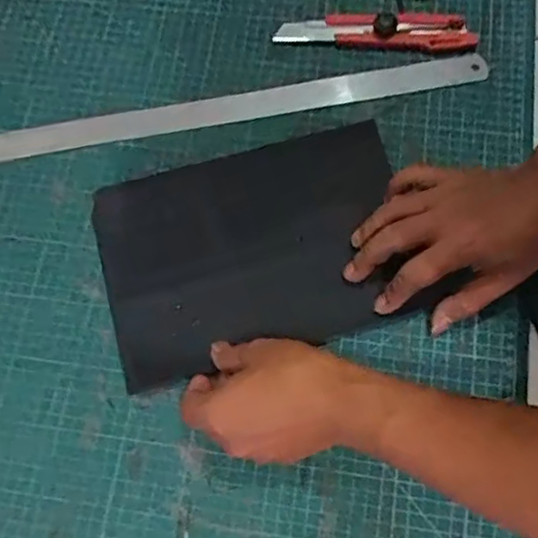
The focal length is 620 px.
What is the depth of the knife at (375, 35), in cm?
56.0
